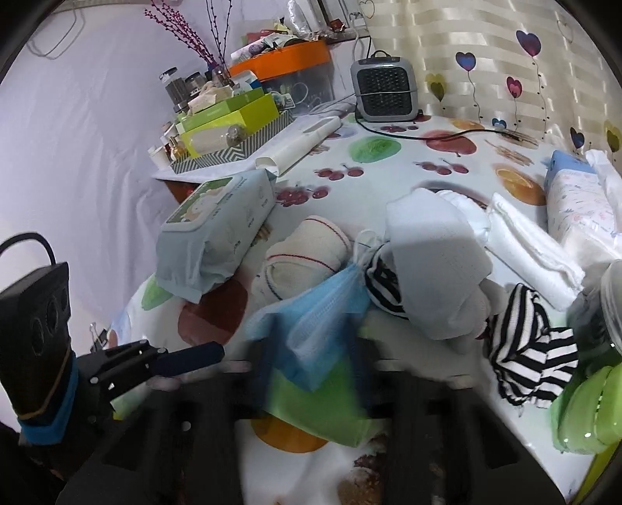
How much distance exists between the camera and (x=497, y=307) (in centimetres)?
10.0

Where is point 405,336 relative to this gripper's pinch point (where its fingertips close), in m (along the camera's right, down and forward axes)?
(0.063, 0.014, 0.015)

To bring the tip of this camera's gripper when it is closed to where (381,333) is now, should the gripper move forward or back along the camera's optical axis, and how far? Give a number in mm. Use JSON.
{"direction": "forward", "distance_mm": 22}

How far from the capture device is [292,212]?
271 millimetres

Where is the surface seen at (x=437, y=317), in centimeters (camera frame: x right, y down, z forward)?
(6.5, 2.9, 10.6)

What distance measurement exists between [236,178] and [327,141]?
0.729ft

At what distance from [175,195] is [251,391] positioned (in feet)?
3.599

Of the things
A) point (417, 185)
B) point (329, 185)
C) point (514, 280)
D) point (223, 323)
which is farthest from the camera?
point (329, 185)

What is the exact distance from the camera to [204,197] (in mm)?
225

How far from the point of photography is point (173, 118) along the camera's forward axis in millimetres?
775

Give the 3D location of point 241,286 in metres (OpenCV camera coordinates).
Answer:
(-0.064, 0.024, 0.219)

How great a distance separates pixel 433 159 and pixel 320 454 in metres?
0.337

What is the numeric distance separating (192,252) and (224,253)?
0.031m

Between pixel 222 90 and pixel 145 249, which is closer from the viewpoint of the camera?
pixel 222 90

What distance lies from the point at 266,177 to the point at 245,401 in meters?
0.247

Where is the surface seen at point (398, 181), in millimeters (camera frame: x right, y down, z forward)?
(103, -92, 254)

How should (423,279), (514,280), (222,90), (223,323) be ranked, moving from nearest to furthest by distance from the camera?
(423,279) < (514,280) < (223,323) < (222,90)

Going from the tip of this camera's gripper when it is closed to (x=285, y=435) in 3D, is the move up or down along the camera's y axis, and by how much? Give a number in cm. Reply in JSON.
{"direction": "down", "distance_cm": 7.5}

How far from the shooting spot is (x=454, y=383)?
0.065 metres

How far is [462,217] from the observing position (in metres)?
0.109

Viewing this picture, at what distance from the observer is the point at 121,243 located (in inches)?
32.99

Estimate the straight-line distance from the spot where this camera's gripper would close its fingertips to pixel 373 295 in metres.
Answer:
0.055

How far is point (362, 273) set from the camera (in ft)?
0.534

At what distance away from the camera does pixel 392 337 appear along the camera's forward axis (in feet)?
0.482

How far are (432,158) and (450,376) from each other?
270mm

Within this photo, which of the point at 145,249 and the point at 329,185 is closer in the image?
the point at 329,185

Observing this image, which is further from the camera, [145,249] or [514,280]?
[145,249]
